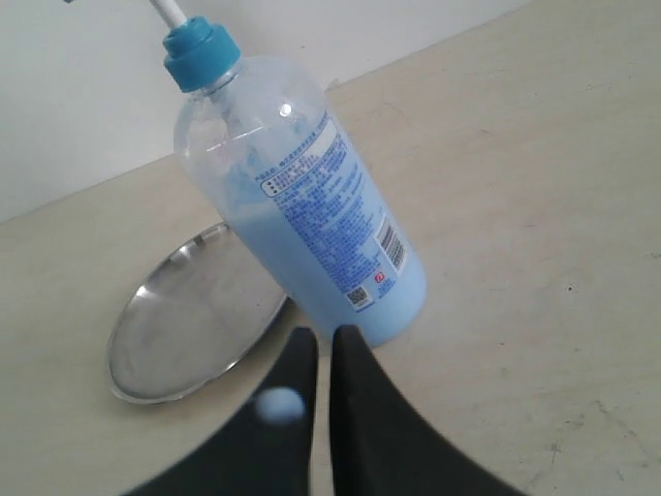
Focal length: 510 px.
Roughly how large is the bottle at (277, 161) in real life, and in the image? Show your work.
Physical size ≈ 20.5 cm
Opposite edges: (168, 21), (405, 326)
Apparent size = √((405 - 168)² + (326 - 21)²) = 386 px
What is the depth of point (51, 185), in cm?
72.9
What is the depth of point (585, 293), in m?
0.27
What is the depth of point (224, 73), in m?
0.23
